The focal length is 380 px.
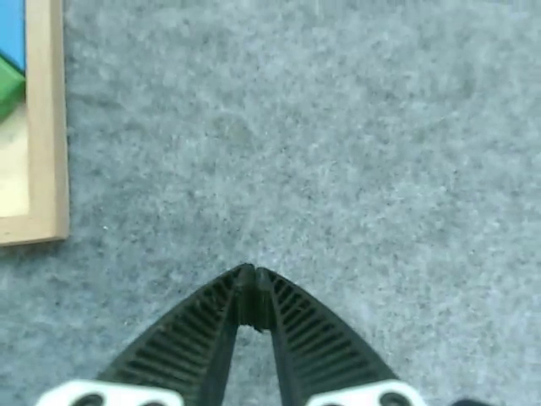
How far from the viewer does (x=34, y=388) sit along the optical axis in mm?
128

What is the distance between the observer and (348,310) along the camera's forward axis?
0.133 meters

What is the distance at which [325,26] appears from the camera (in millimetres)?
148

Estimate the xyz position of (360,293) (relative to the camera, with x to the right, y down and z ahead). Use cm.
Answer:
(2.8, 3.2, 13.4)

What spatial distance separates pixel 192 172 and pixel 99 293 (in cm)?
5.3

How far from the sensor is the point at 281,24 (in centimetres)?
14.8

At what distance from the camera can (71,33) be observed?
0.488 ft

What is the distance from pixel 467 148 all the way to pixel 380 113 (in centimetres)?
3.4

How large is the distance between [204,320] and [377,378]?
1.73 inches

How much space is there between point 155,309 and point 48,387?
43 millimetres

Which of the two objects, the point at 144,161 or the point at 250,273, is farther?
the point at 144,161

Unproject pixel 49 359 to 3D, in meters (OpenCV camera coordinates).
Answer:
(-0.079, 0.053, 0.130)

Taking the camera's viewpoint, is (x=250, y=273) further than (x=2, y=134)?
No

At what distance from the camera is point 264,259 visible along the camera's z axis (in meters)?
0.135

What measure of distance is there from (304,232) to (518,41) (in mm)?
111

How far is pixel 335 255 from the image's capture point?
136mm

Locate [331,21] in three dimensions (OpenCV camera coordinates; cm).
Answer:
(2.0, -7.0, 14.8)

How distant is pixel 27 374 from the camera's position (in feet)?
0.423

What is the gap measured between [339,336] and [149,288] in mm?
72

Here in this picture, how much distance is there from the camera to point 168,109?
5.61 inches
